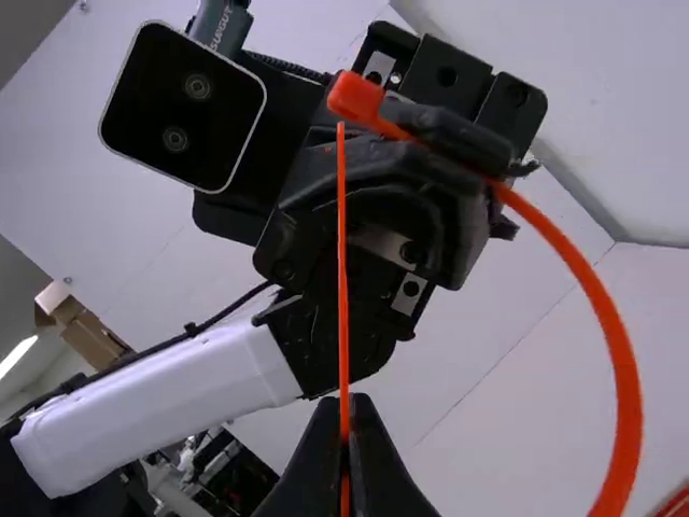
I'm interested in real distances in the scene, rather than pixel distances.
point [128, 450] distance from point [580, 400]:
56.6 centimetres
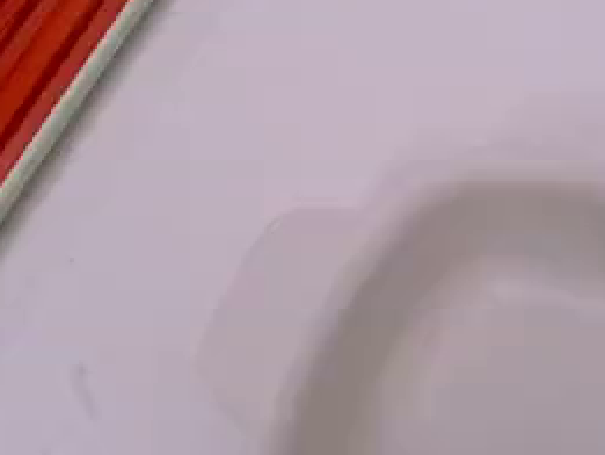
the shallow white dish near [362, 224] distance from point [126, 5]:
13.6 centimetres
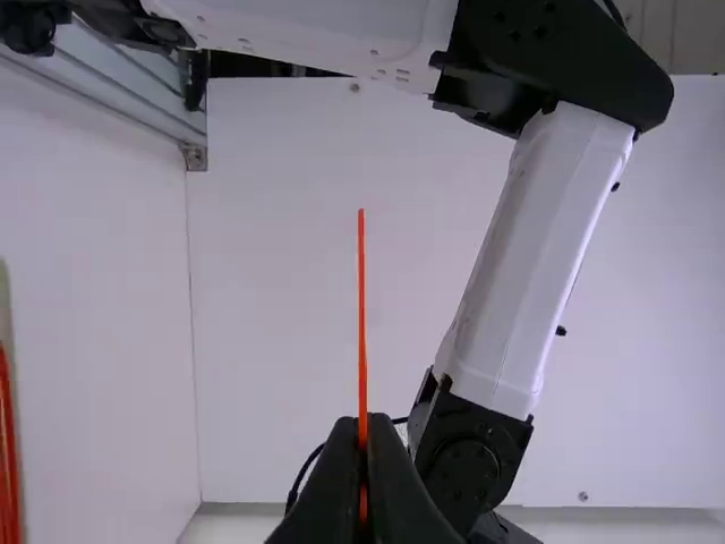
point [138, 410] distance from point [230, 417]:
21.9 centimetres
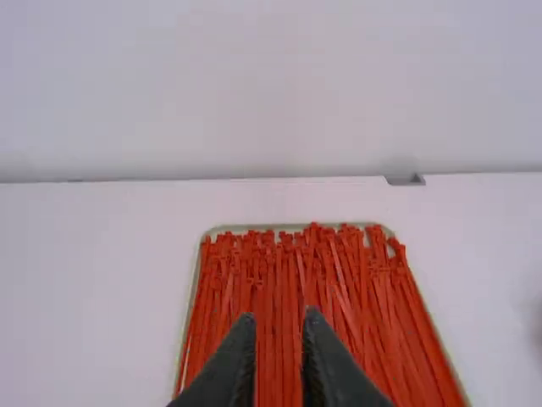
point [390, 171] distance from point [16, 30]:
59.9 centimetres
